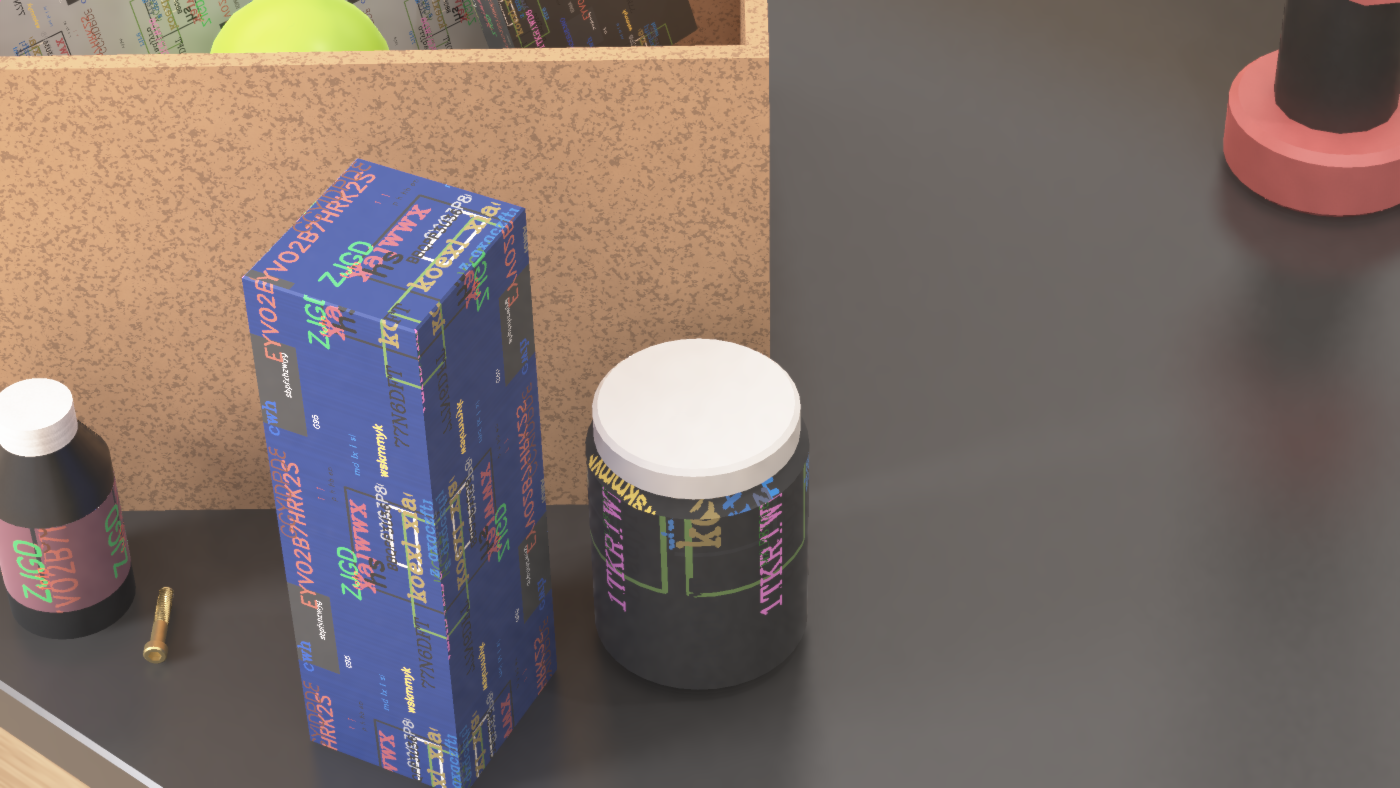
What is the distance between the point at (1300, 427) and the bolt at pixel (160, 628), measured point to point? Measure in inches. Round it.
19

Checking: how far is the bottle at pixel (59, 517) from the point at (518, 515)? Measure in inches. Round it.
7

Distance from the box at pixel (407, 468) to the jar at pixel (698, 513)? Measure in inches. Round it.
5

Let me know whether the bolt at pixel (160, 628) is farther from the camera than 20 in. (Y/N)
Y

